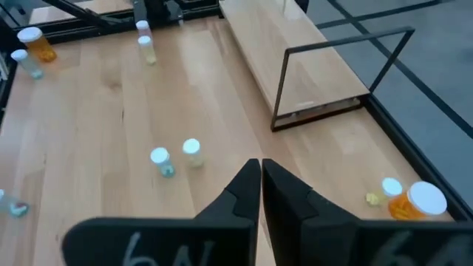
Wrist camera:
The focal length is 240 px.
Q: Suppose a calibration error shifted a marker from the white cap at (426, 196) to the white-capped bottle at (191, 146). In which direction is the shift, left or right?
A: left
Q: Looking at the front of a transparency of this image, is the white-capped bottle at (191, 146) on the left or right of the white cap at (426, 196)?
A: left
